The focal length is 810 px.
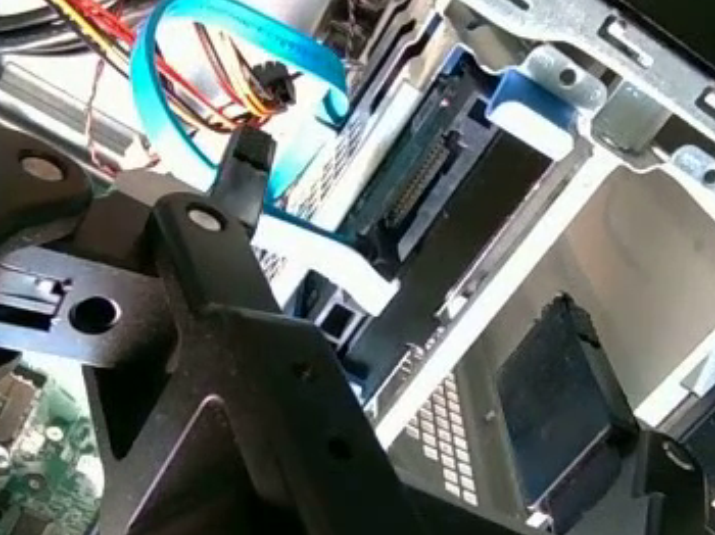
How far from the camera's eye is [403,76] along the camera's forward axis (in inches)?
6.86

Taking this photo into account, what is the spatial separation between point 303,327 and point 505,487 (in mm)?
178

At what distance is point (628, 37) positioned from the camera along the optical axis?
135mm

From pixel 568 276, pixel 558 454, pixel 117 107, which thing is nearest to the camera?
pixel 558 454

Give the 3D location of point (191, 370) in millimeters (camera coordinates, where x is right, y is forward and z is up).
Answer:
(-19, 94, -12)

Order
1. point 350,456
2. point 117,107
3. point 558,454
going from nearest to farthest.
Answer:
point 350,456 < point 558,454 < point 117,107

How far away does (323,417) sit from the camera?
8.1 centimetres

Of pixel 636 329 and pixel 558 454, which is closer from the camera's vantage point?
pixel 558 454

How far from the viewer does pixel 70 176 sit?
0.339 ft

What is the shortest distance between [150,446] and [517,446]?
0.070m

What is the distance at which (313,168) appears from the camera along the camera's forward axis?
0.225 m

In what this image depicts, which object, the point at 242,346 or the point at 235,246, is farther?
the point at 235,246

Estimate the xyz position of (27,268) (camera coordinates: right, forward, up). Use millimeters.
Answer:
(-40, 98, 0)

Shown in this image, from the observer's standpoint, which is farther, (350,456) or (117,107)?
(117,107)

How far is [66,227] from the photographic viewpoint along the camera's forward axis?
0.332 feet

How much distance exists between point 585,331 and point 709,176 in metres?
0.040

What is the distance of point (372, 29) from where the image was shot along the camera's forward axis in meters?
0.263

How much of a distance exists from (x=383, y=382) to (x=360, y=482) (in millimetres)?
110

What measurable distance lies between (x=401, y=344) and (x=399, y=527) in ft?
0.354

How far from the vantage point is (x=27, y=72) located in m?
0.301

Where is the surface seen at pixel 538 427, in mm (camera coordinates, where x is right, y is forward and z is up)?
(32, 141, -28)

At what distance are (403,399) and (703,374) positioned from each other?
0.065 meters

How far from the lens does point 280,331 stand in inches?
3.61
